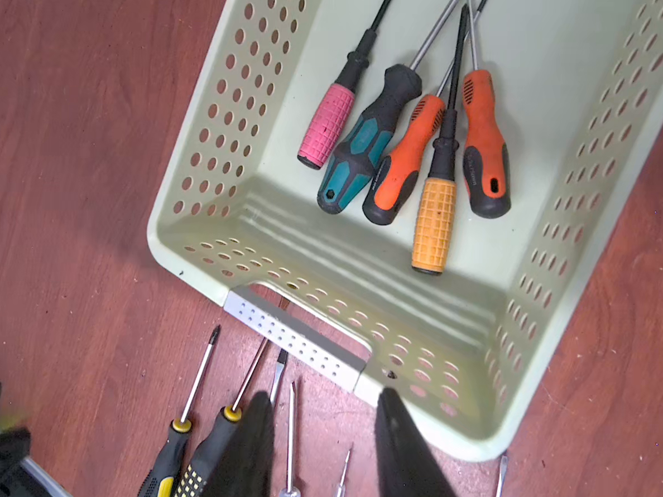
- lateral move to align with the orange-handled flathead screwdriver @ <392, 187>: 3.6 centimeters right
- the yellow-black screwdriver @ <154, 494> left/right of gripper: left
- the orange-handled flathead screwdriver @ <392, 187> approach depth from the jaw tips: 15.0 centimeters
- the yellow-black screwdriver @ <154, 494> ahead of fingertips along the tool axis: 10.0 centimeters
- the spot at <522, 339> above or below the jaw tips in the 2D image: above
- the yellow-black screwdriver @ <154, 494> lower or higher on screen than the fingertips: lower
